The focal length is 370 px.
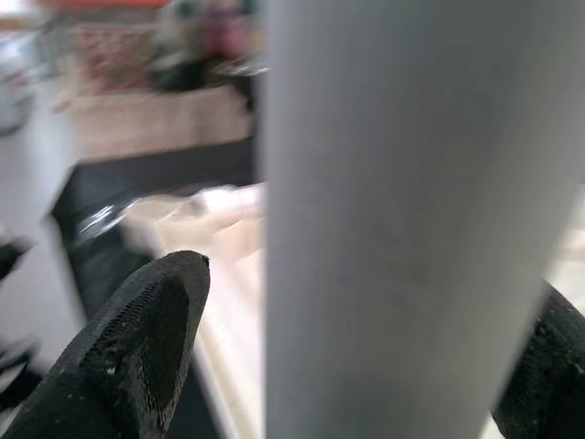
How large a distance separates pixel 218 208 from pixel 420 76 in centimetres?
35.3

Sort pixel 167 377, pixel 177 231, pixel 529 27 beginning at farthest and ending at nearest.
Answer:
pixel 177 231, pixel 167 377, pixel 529 27

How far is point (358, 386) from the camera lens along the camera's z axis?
0.065 m

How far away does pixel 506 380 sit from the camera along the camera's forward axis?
69 mm

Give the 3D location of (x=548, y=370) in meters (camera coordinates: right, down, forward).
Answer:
(0.043, 0.026, 0.063)

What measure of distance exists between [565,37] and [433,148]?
22mm

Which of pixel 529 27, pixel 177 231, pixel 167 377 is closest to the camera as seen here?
pixel 529 27

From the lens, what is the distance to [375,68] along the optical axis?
51 mm

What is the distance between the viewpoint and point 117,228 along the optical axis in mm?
428

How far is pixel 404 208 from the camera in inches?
2.13

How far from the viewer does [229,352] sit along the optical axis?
0.776ft

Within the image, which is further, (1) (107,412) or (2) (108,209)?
(2) (108,209)

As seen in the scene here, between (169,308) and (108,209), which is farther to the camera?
(108,209)

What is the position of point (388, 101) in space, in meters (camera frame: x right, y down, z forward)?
(0.013, -0.016, 0.051)

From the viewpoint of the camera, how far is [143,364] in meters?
0.064

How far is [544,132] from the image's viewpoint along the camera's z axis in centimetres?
5.2

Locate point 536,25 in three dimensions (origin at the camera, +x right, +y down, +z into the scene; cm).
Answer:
(3.2, -2.5, 4.9)

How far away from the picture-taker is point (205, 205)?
38.6cm

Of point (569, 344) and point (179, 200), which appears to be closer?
point (569, 344)

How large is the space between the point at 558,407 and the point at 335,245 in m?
0.047

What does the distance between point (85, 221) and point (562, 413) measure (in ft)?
1.570

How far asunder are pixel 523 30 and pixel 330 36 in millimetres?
25

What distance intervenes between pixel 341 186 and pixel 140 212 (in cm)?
36.8
